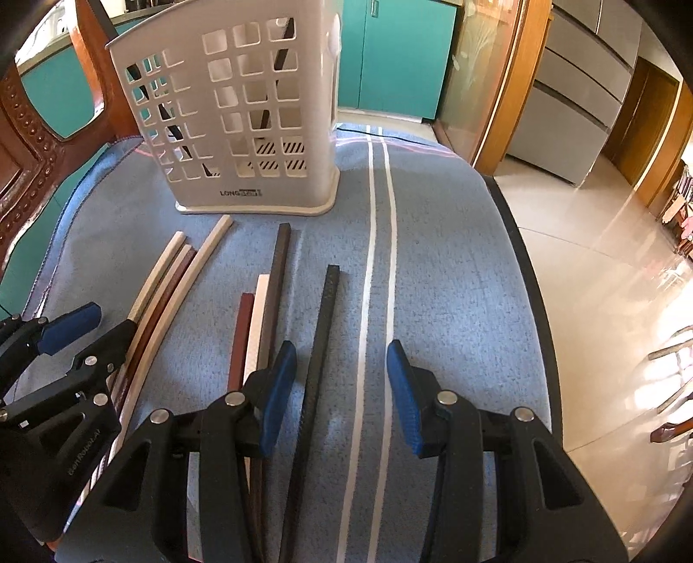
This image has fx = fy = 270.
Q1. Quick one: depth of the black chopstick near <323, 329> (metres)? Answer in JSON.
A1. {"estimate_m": 0.129}

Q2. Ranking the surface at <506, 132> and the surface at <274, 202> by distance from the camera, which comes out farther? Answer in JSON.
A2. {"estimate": "surface at <506, 132>"}

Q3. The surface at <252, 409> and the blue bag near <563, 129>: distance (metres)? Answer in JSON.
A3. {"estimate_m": null}

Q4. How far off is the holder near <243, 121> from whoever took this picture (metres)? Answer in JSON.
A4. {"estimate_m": 0.121}

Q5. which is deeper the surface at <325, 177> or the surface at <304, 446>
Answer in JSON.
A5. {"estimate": "surface at <325, 177>"}

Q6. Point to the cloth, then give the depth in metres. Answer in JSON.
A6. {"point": [455, 282], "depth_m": 0.140}

